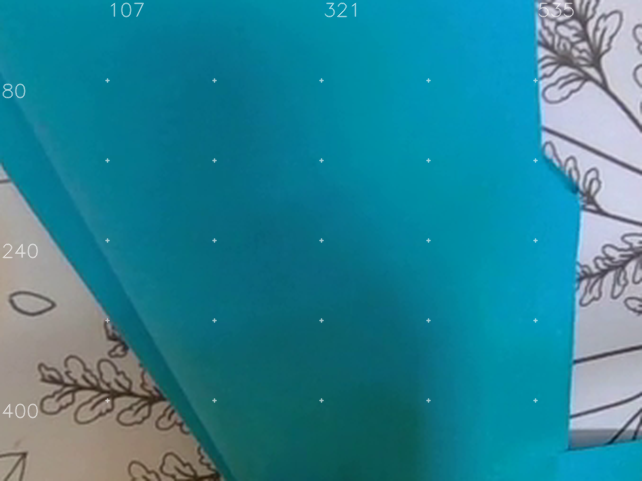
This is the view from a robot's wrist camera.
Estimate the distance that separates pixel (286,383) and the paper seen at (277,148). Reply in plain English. Best guess: 2.7 cm.
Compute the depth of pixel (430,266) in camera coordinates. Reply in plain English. About 8.4 cm.
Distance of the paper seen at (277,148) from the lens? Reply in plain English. Depth: 7.7 cm.
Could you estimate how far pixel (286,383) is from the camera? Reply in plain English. 8.4 cm from the camera.
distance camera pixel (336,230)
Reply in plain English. The depth is 8.1 cm.
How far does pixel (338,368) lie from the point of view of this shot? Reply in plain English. Pixel (338,368) sits about 8.5 cm away.
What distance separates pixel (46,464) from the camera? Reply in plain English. Around 8.4 cm.
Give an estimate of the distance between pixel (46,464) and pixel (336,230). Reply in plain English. ~4.3 cm
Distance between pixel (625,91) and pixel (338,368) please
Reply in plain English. Roughly 4.7 cm in a straight line.
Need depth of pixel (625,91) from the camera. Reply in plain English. It's about 8.8 cm away.
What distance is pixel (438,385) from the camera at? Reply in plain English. Roughly 8.8 cm from the viewpoint.
